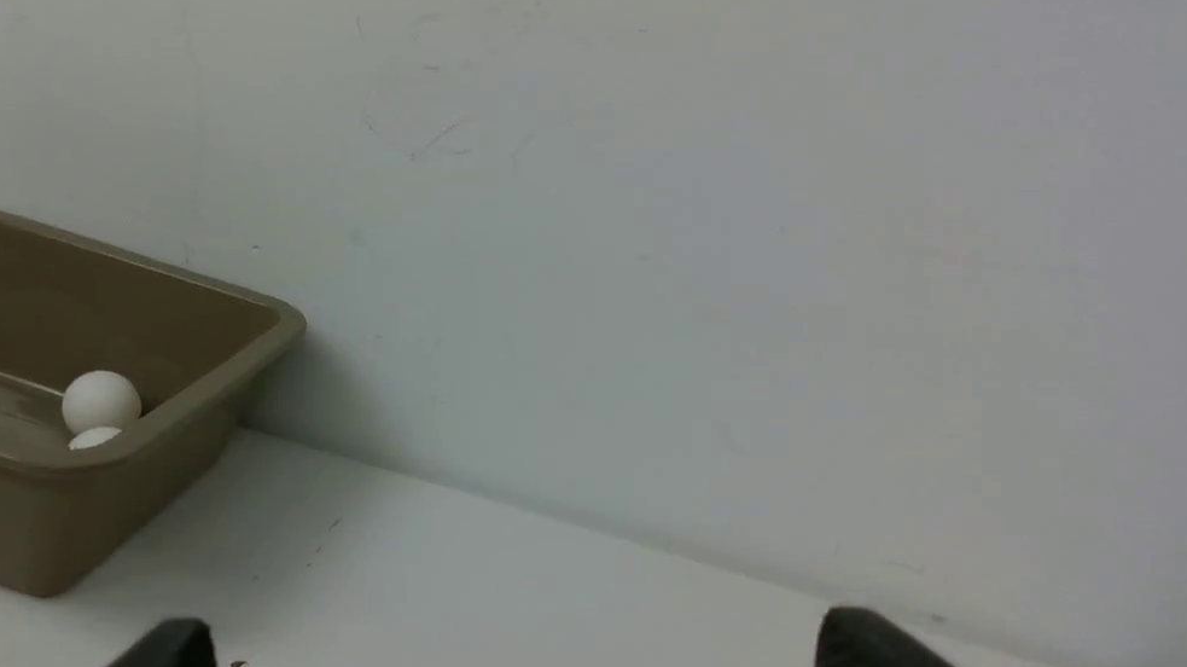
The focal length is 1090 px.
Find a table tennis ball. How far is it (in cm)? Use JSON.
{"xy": [103, 404], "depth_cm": 59.3}
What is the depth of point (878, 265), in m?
0.560
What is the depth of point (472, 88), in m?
0.563
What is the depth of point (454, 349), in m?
0.626
